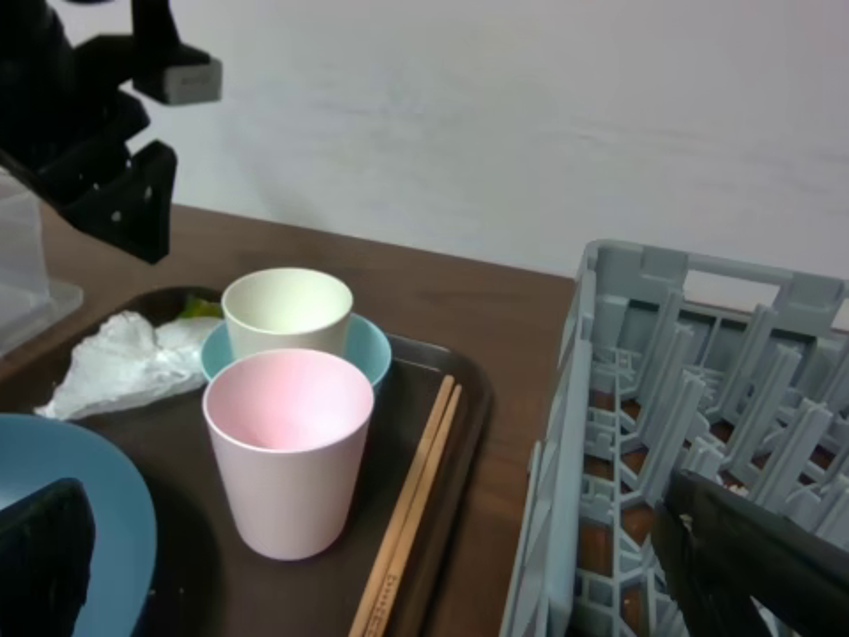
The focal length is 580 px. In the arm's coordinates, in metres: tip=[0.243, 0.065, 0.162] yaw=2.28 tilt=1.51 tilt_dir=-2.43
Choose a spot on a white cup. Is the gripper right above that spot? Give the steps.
White cup: pixel (289, 303)
Spot straight below the gripper: below the picture
Error right in the picture ≈ -0.047 m
Error up in the picture ≈ 0.252 m
Picture right, in the arm's axes = (cos(yaw), sin(yaw)) = (cos(2.28), sin(2.28)) = (-0.651, 0.759)
Picture up, in the arm's axes = (-sin(yaw), cos(yaw)) = (-0.759, -0.651)
Move = error right × picture right + error up × picture up = -0.047 × (-0.651, 0.759) + 0.252 × (-0.759, -0.651) = (-0.161, -0.200) m
New position = tip + move = (0.243, 0.065) + (-0.161, -0.200) = (0.082, -0.135) m
Distance to move = √((-0.161)² + (-0.200)²) = 0.257 m
Lined up (within 0.02 m)? 0.257 ≥ 0.02, so no
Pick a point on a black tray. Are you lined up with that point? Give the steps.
Black tray: pixel (230, 591)
Spot straight below the gripper: below the picture
Error right in the picture ≈ -0.058 m
Error up in the picture ≈ 0.108 m
Picture right, in the arm's axes = (cos(yaw), sin(yaw)) = (cos(2.28), sin(2.28)) = (-0.651, 0.759)
Picture up, in the arm's axes = (-sin(yaw), cos(yaw)) = (-0.759, -0.651)
Move = error right × picture right + error up × picture up = -0.058 × (-0.651, 0.759) + 0.108 × (-0.759, -0.651) = (-0.044, -0.114) m
New position = tip + move = (0.243, 0.065) + (-0.044, -0.114) = (0.199, -0.049) m
Distance to move = √((-0.044)² + (-0.114)²) = 0.122 m
Lined up (within 0.02 m)? 0.122 ≥ 0.02, so no
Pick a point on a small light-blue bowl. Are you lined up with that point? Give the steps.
Small light-blue bowl: pixel (367, 342)
Spot straight below the gripper: below the picture
Error right in the picture ≈ 0.003 m
Error up in the picture ≈ 0.260 m
Picture right, in the arm's axes = (cos(yaw), sin(yaw)) = (cos(2.28), sin(2.28)) = (-0.651, 0.759)
Picture up, in the arm's axes = (-sin(yaw), cos(yaw)) = (-0.759, -0.651)
Move = error right × picture right + error up × picture up = 0.003 × (-0.651, 0.759) + 0.260 × (-0.759, -0.651) = (-0.199, -0.167) m
New position = tip + move = (0.243, 0.065) + (-0.199, -0.167) = (0.044, -0.102) m
Distance to move = √((-0.199)² + (-0.167)²) = 0.260 m
Lined up (within 0.02 m)? 0.260 ≥ 0.02, so no
